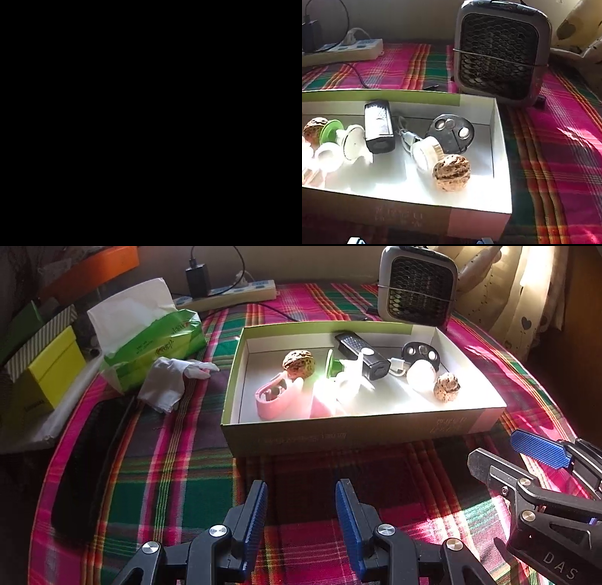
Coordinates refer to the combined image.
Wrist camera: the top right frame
Prompt: I'm wondering how far pixel (553, 62) is from the box located at (476, 223).
Response: 488 mm

Prompt: Depth comparison between pixel (417, 214) and pixel (524, 196): which is farther?
Response: pixel (524, 196)

Prompt: Find the depth of pixel (553, 62).
Response: 527 mm

Prompt: Which is closer to where the photo was taken from, pixel (579, 69) or the box located at (476, 223)?
Response: the box located at (476, 223)

Prompt: i need the depth for pixel (306, 189)
Response: 138 mm

Prompt: Can you estimate how far pixel (579, 69) is from pixel (358, 111)?
Response: 482 mm

Prompt: Pixel (417, 214) and pixel (567, 239): distance?
Response: 120 mm

